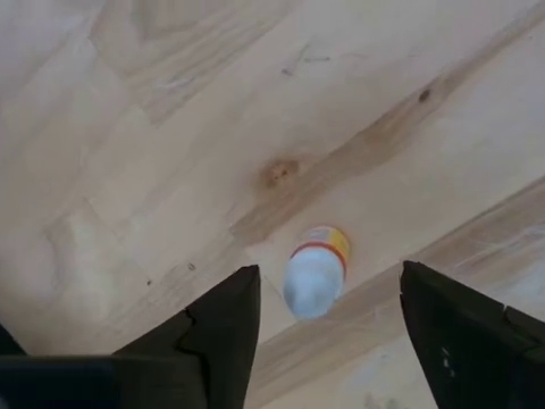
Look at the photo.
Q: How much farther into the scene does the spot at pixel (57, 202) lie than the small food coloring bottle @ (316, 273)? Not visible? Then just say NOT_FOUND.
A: 2.4 inches more distance.
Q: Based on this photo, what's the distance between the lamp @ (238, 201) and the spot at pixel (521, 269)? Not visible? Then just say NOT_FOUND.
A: NOT_FOUND
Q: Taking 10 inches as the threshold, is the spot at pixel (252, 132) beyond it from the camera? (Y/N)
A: N
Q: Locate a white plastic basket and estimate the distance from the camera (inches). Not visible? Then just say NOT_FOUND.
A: NOT_FOUND
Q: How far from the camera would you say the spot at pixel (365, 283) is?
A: I'd estimate 6.0 inches.
